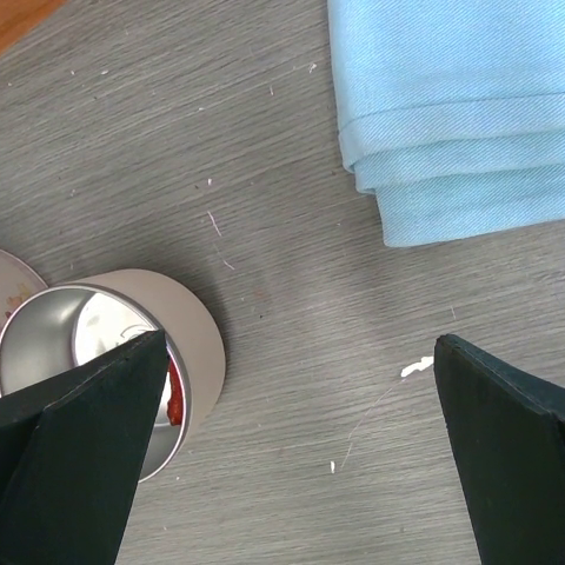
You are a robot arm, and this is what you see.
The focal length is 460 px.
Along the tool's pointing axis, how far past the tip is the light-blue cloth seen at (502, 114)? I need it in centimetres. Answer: 10.2 cm
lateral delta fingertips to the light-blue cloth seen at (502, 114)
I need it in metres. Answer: 0.087 m to the right
